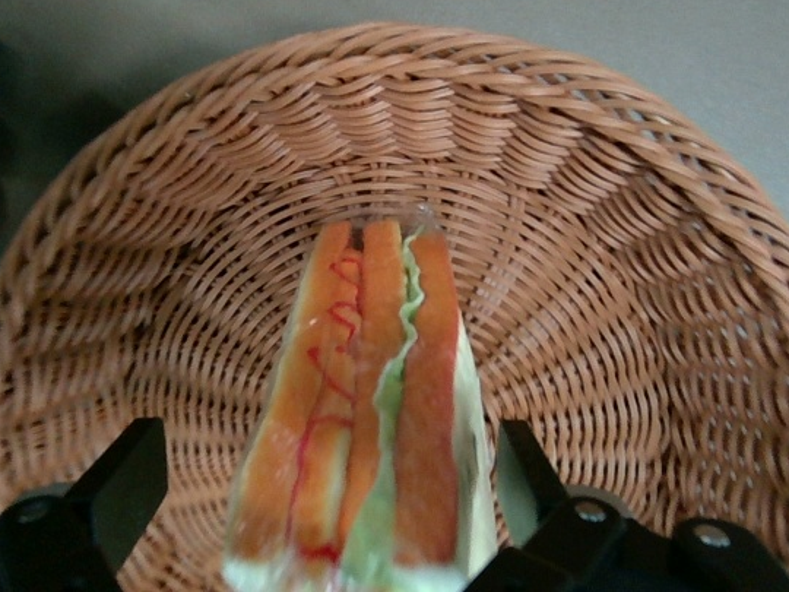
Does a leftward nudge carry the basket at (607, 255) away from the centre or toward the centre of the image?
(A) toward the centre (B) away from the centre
(A) toward the centre

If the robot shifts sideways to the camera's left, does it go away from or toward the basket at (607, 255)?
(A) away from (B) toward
(A) away from

